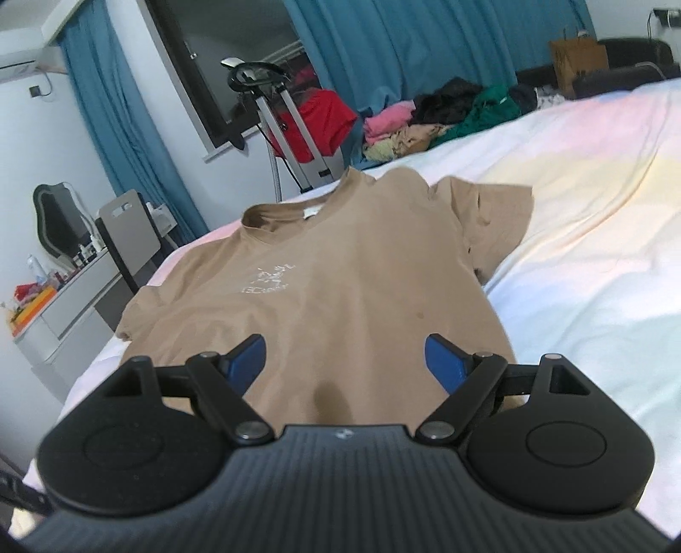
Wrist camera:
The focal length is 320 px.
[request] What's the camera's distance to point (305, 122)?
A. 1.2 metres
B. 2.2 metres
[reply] A
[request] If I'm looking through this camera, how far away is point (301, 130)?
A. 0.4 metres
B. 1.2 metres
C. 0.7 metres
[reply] B
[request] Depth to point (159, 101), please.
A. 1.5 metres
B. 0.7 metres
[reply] A
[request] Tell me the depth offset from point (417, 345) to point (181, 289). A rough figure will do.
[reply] 0.3 metres
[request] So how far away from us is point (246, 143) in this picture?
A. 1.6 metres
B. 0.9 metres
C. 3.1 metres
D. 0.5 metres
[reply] A
